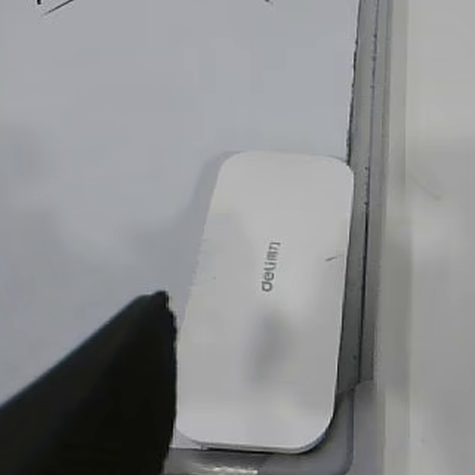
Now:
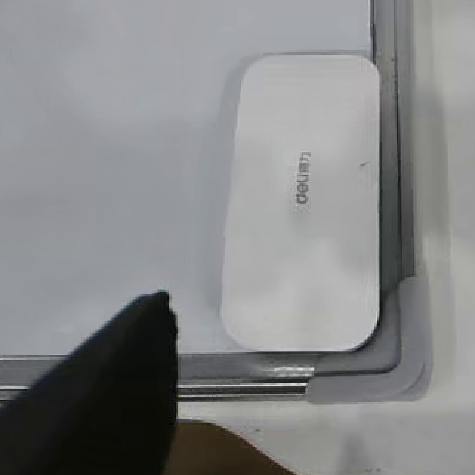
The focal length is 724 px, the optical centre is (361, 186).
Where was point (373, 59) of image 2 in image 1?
[348, 163]
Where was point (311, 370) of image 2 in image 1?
[254, 473]
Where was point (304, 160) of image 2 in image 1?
[272, 249]
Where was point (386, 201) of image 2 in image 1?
[349, 303]
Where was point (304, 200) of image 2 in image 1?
[268, 288]
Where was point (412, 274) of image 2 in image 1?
[369, 378]
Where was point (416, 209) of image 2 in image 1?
[377, 315]
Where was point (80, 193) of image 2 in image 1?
[36, 269]
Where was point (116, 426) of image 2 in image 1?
on the gripper
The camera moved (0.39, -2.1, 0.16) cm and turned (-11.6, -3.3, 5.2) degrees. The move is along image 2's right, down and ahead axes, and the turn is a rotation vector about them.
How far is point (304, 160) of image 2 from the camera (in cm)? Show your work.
Match in image 1: (272, 249)
Lens distortion: small
With the camera's turn undone = (272, 249) rotated by (11.6, 3.3, -5.2) degrees = (313, 108)
Parallax in y = 108 - 160 = -52 px
Pixels from centre = 108 - 186 = -78 px
Depth = (focal length · move down - pixels from centre · move ahead) / parallax = (724 · (-2.1) - (-78) · 0.16) / (-52) = (-1520.4 - (-12.48)) / (-52) = -1507.92 / (-52) = 29.0 cm
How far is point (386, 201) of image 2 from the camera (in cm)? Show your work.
Match in image 1: (349, 303)
Lens distortion: small
With the camera's turn undone = (349, 303) rotated by (11.6, 3.3, -5.2) degrees = (395, 154)
Parallax in y = 154 - 201 = -47 px
Pixels from centre = 154 - 186 = -32 px
Depth = (focal length · move down - pixels from centre · move ahead) / parallax = (724 · (-2.1) - (-32) · 0.16) / (-47) = (-1520.4 - (-5.12)) / (-47) = -1515.28 / (-47) = 32.2 cm
